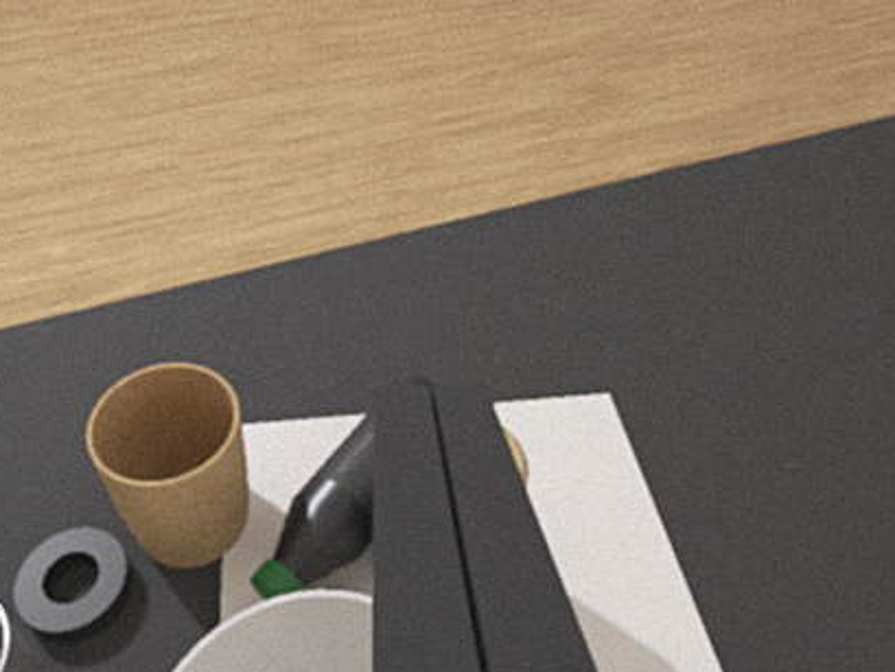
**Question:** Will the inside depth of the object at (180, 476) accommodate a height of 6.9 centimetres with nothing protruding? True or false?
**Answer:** true

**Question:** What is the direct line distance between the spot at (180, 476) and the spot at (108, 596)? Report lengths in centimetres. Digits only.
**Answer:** 8.9

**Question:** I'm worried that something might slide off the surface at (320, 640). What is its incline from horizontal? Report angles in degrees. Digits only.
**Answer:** 60

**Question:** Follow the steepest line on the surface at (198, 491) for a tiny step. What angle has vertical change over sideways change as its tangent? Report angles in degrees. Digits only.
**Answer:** 89

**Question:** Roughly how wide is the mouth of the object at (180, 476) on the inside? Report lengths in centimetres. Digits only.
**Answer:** 7.7

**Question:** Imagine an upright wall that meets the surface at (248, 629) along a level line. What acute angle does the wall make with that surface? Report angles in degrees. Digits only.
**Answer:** 11

